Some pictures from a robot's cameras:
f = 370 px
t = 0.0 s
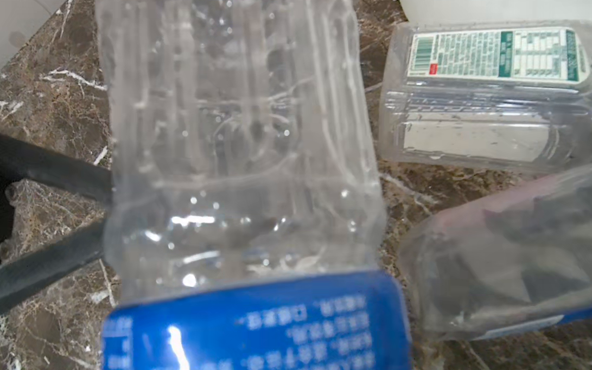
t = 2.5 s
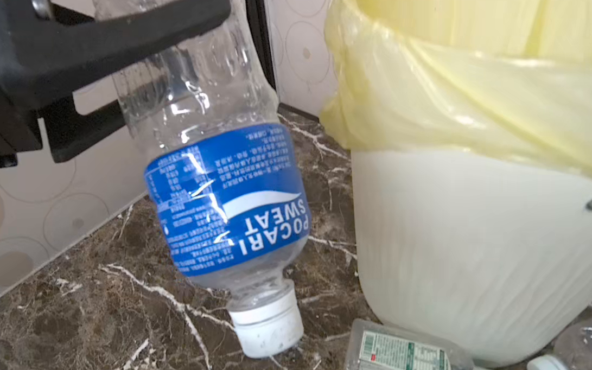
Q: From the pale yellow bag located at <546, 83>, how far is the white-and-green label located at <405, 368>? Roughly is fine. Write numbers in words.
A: twenty-three centimetres
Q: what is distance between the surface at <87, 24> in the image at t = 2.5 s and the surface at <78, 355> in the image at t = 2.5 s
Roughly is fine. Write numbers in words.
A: forty-two centimetres
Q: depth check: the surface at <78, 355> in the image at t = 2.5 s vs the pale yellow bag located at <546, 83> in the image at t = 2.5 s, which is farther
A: the surface at <78, 355> in the image at t = 2.5 s
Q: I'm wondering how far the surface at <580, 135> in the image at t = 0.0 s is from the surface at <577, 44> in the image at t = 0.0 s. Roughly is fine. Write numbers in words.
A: four centimetres
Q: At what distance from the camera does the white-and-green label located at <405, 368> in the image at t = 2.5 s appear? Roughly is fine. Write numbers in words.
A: thirty centimetres
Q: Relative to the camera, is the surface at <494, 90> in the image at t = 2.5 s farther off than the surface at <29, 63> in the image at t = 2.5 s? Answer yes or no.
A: yes
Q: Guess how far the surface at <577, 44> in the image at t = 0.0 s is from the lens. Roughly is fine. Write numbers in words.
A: eighteen centimetres
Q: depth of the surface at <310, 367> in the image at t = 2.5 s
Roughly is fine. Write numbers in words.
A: thirty-seven centimetres
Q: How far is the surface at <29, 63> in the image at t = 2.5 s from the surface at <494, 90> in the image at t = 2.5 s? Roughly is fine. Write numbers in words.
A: eighteen centimetres
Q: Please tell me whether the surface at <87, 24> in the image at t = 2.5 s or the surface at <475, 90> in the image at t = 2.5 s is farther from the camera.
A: the surface at <475, 90> in the image at t = 2.5 s
